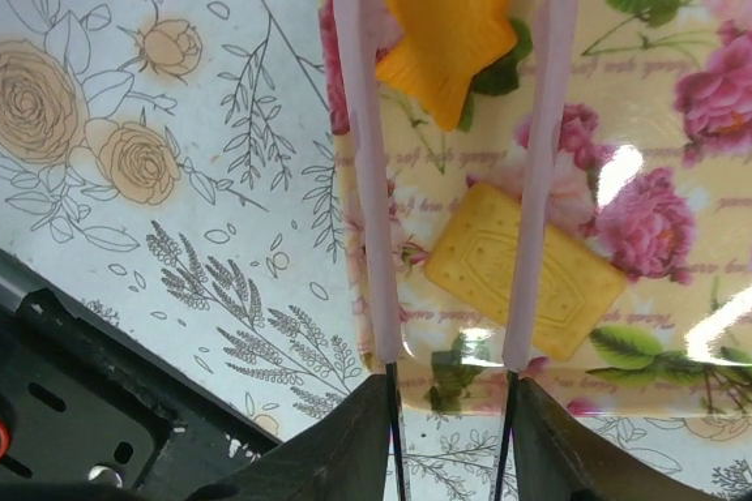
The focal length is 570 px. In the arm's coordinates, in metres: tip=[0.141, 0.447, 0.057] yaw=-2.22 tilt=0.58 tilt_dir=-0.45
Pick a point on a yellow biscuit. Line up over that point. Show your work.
Yellow biscuit: at (470, 264)
Going straight down, the gripper lands at: (469, 332)
Gap right in the picture ≈ 0.001 m
Gap up in the picture ≈ 0.026 m
Picture right, in the arm's axes = (cos(yaw), sin(yaw)) = (cos(-2.22), sin(-2.22)) = (-0.605, -0.797)
Picture up, in the arm's axes = (-sin(yaw), cos(yaw)) = (0.797, -0.605)
Move = gap right · picture right + gap up · picture up = 0.001 · (-0.605, -0.797) + 0.026 · (0.797, -0.605) = (0.020, -0.017) m
Target = tip + move = (0.141, 0.447) + (0.020, -0.017) = (0.161, 0.430) m
Distance to move = √(0.020² + (-0.017)²) = 0.026 m
Lined up to begin with (within 0.02 m)? 0.026 ≥ 0.02, so no
